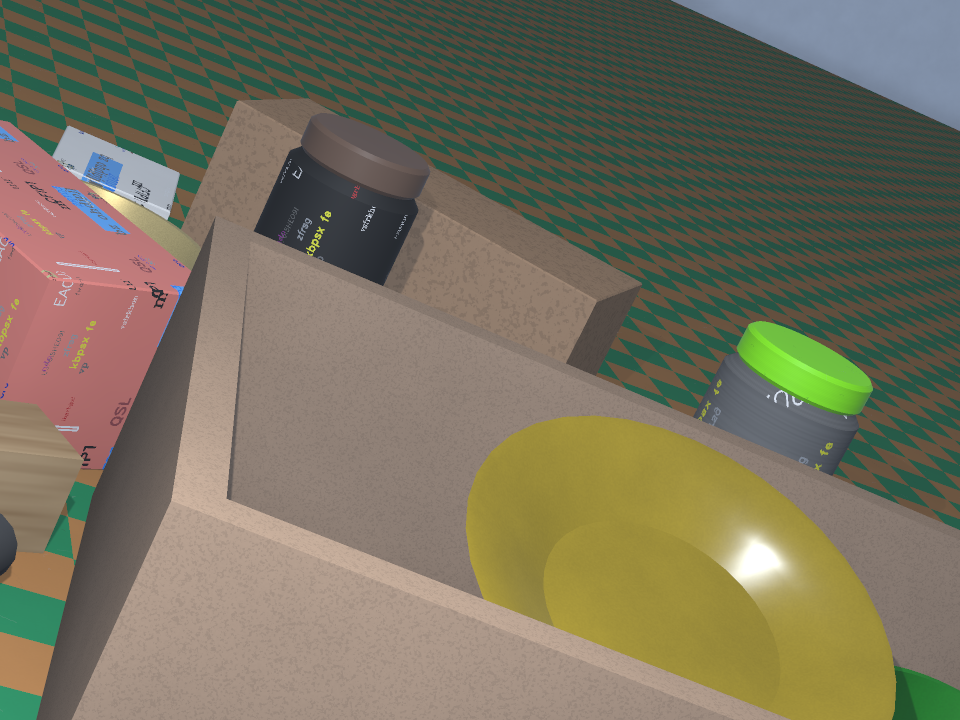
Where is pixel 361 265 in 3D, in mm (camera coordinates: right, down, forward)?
(-51, -41, 881)

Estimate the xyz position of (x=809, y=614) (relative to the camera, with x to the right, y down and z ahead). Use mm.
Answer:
(106, 82, 656)

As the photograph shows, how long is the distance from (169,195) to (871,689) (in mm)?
575

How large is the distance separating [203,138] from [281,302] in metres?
0.634

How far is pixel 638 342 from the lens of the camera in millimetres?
1372

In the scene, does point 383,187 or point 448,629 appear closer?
point 448,629

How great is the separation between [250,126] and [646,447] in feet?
1.420

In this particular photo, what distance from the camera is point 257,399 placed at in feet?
2.451

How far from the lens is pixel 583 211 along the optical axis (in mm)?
1701

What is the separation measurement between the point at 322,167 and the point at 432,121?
0.900 meters

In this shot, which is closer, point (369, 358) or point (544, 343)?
point (369, 358)

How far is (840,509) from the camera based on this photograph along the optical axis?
0.781 metres

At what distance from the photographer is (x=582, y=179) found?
1834 millimetres

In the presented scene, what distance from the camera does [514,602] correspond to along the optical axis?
1.958ft

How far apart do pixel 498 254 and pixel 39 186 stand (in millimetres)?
268

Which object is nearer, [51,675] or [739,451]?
[51,675]

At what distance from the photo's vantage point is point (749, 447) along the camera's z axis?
0.775 m

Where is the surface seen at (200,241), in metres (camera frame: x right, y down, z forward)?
(-0.146, -0.062, 1.059)

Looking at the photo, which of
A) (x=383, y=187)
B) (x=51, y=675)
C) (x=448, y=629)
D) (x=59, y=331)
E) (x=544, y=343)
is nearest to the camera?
(x=448, y=629)

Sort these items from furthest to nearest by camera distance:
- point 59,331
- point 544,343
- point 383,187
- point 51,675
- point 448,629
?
1. point 544,343
2. point 383,187
3. point 59,331
4. point 51,675
5. point 448,629

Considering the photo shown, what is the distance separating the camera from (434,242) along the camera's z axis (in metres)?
1.017

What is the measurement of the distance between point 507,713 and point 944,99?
4002 millimetres

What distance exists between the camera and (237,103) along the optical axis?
104.2 centimetres
